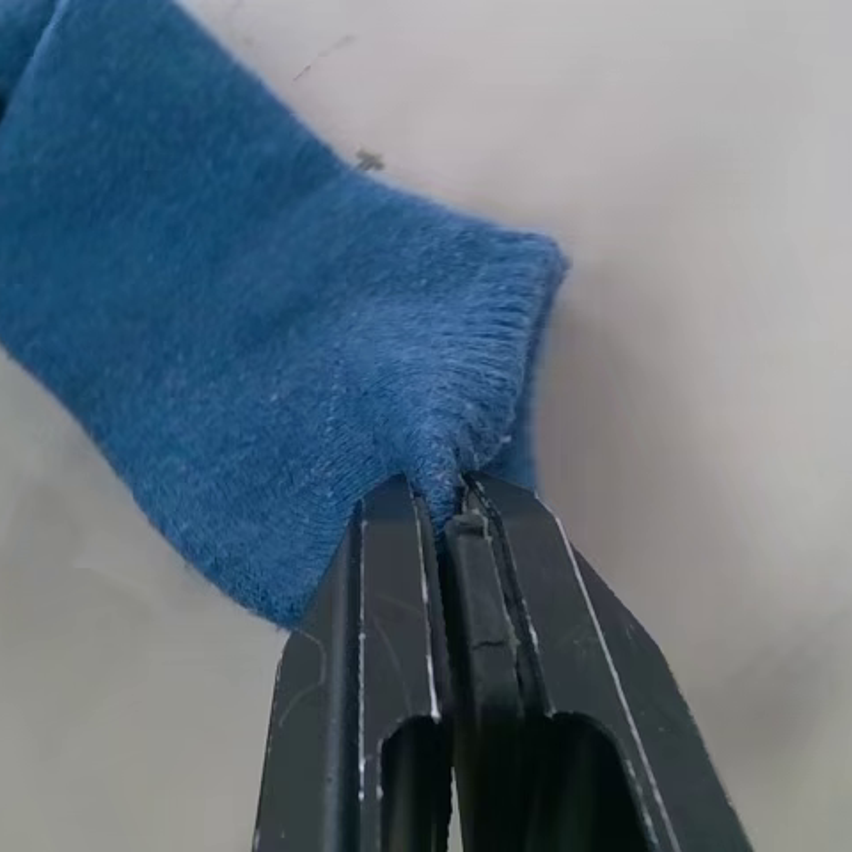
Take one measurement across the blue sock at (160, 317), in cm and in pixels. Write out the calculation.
Actual span ≈ 7.1 cm
Opposite edges: (88, 432), (290, 114)
Apparent span = √((290 - 88)² + (432 - 114)²) = 377 px
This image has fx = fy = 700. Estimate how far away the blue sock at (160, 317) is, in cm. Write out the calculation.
Depth = focal length · actual span / apparent span = 700 · 7.1 / 377 = 13.2 cm
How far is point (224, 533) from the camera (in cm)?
11.2
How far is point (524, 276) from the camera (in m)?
0.110
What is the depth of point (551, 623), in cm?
6.3
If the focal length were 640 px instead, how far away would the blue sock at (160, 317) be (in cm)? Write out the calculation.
Depth = focal length · actual span / apparent span = 640 · 7.1 / 377 = 12.1 cm
